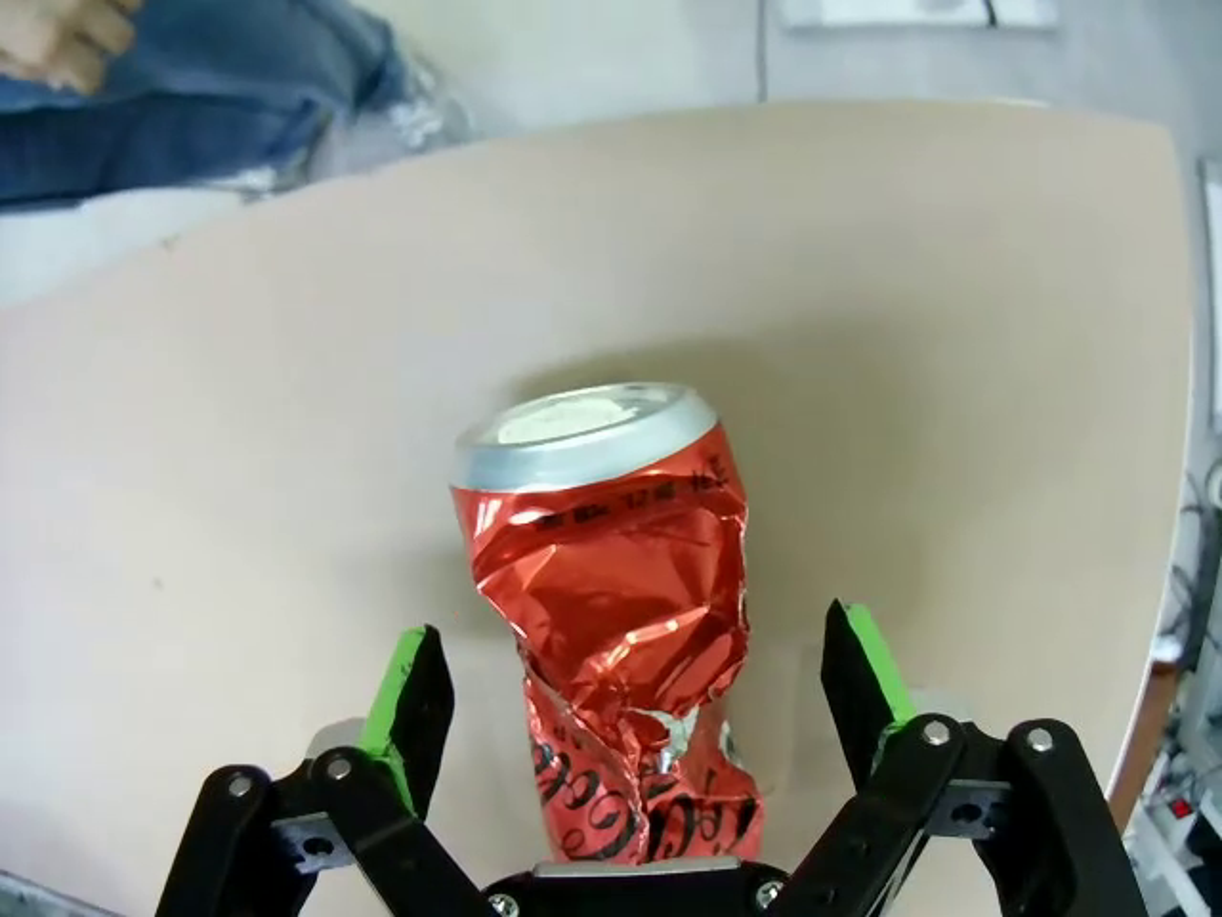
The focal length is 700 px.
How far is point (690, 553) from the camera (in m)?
0.117
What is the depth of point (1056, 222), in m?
0.132
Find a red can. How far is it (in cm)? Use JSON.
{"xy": [600, 501], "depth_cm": 11.7}
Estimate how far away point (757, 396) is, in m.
0.151
